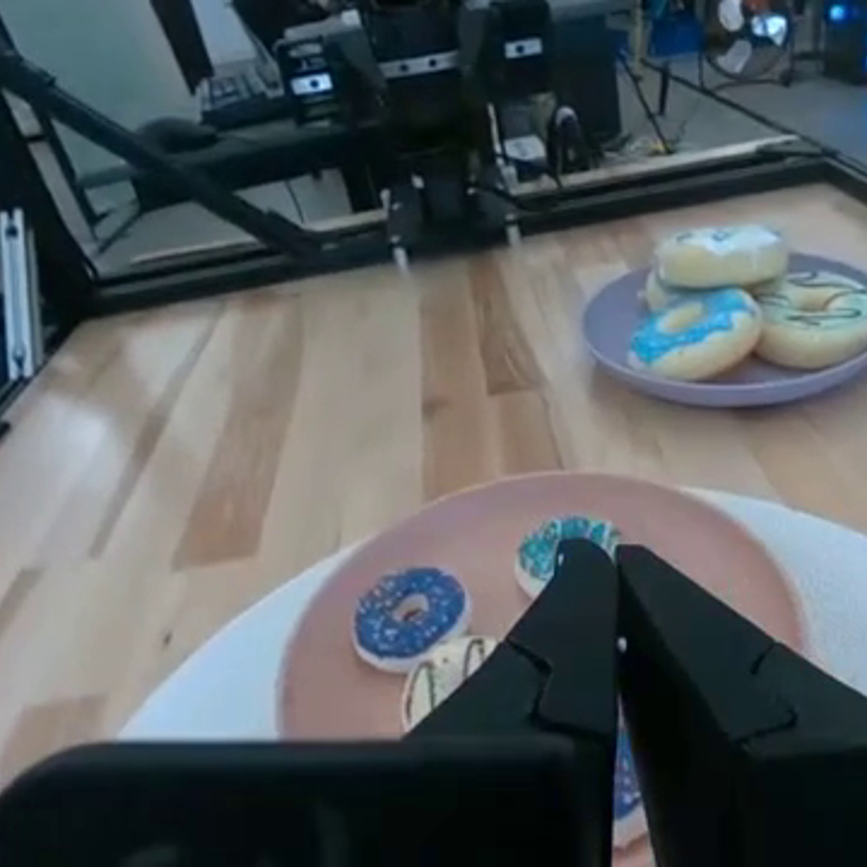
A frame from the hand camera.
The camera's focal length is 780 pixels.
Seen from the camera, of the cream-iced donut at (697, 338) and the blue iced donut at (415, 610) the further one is the cream-iced donut.
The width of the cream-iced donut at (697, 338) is 3 inches.
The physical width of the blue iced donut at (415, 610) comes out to 2 inches.
